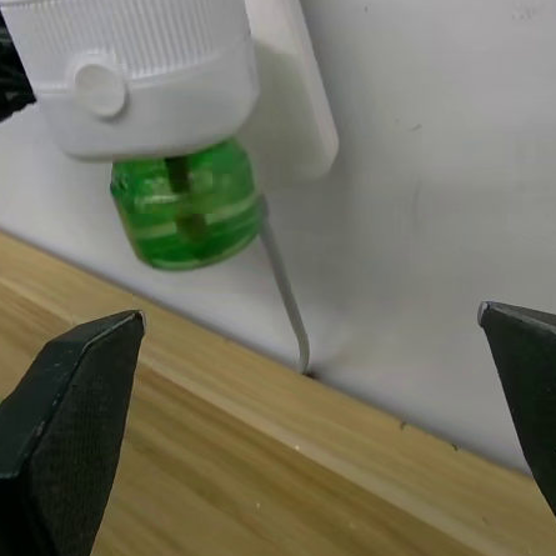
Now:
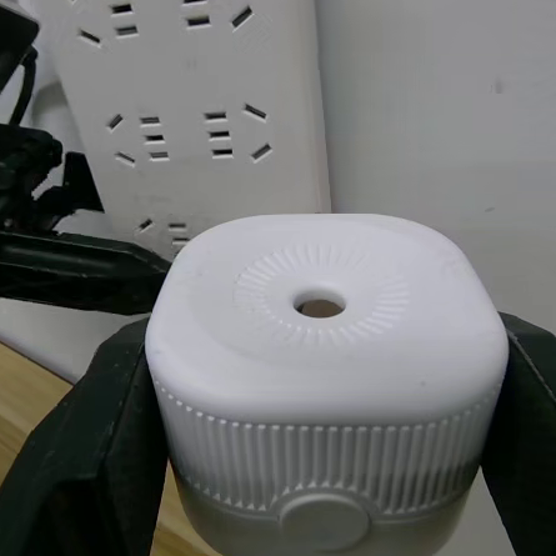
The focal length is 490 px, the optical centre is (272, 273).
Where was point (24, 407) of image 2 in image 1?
[69, 304]
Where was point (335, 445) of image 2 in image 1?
moved
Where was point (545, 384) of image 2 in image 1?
on the gripper
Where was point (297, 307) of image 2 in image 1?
out of view
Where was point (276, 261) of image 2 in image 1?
out of view
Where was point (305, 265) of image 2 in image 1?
out of view
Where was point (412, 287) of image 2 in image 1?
out of view
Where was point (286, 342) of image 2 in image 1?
out of view
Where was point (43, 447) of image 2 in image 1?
on the gripper
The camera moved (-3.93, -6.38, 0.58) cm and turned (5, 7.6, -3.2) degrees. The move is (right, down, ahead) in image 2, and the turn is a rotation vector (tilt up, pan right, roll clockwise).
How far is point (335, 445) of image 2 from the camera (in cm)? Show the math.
Match in image 1: it moved, so can't triangulate
Depth ≈ 6.5 cm
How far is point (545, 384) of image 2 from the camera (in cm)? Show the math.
Match in image 1: it moves with the camera, so can't triangulate
Depth ≈ 6.7 cm
